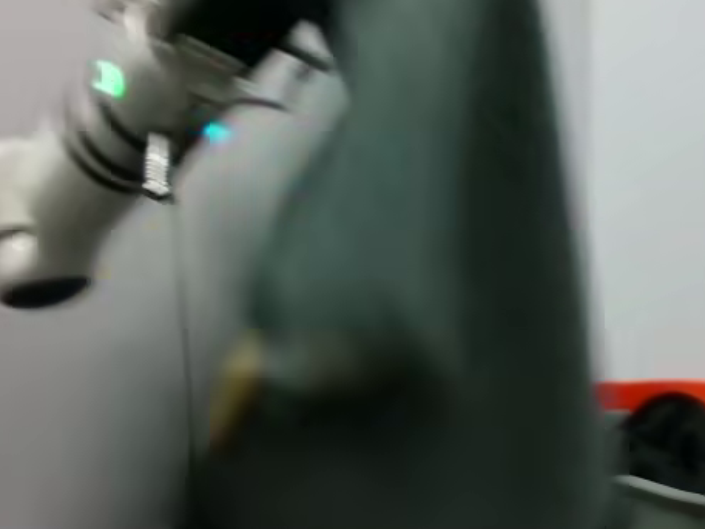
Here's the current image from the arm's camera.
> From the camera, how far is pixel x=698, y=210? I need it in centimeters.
75.4 cm, roughly.
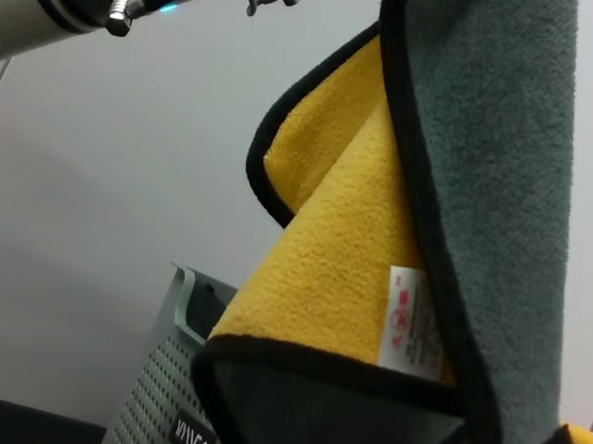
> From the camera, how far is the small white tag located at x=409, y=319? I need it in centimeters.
19.9 cm, roughly.
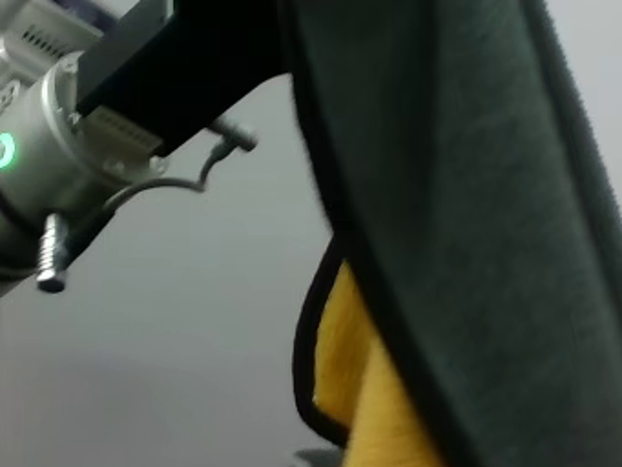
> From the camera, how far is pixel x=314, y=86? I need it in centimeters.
27.1 cm, roughly.
